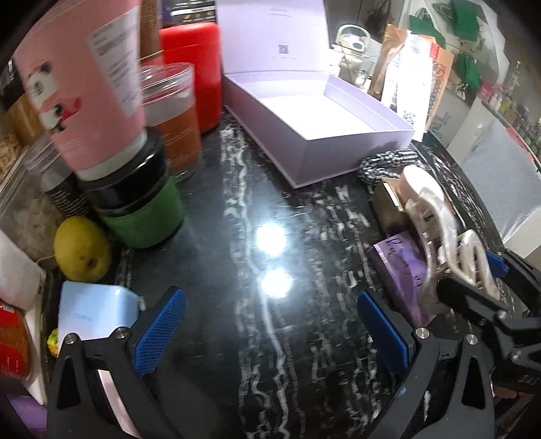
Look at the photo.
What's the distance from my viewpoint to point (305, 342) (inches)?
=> ~5 inches
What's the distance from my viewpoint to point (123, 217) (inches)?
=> ~5 inches
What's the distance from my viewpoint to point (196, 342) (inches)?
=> ~5 inches
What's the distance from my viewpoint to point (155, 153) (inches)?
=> ~4 inches
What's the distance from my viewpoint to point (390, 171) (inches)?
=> ~8 inches
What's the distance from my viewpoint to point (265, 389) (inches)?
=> ~4 inches
